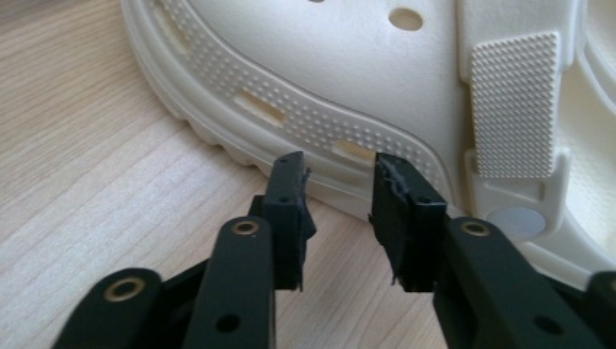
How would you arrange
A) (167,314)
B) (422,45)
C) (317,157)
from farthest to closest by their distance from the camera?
(317,157)
(422,45)
(167,314)

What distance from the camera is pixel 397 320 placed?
13.8cm

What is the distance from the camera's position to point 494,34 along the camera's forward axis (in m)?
0.071

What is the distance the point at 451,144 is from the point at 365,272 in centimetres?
7.3

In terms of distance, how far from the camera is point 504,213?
0.098 m

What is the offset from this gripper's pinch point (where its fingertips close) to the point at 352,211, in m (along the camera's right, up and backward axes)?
(0.009, -0.014, -0.027)

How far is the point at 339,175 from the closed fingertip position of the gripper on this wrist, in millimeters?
5

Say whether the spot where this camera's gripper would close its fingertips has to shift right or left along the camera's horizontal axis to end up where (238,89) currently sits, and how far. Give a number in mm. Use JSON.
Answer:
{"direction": "left", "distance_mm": 32}

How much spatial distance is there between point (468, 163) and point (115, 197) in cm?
12.2

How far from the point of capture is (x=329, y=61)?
9.0 centimetres

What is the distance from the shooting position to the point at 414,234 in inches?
2.93

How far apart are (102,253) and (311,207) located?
8.1 cm

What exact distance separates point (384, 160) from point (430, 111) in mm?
18

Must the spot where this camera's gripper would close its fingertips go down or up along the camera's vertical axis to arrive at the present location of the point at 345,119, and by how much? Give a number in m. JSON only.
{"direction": "up", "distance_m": 0.018}

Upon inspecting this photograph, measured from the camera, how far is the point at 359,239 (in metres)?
0.142

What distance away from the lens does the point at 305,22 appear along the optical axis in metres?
0.088

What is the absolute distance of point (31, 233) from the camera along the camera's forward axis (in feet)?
0.349

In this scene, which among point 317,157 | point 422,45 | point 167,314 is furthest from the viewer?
point 317,157

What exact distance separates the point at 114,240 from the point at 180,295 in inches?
2.56

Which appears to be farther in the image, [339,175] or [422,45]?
[339,175]

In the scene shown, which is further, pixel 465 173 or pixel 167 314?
pixel 465 173

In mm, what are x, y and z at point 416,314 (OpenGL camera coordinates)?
(49, -63, -141)

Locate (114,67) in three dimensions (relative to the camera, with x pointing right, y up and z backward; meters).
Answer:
(-0.080, 0.044, -0.129)

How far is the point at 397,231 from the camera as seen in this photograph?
0.260 ft

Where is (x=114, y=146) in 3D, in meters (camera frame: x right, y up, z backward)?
(-0.075, 0.011, -0.121)

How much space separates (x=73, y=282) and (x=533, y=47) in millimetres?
149

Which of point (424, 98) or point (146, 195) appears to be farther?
point (146, 195)
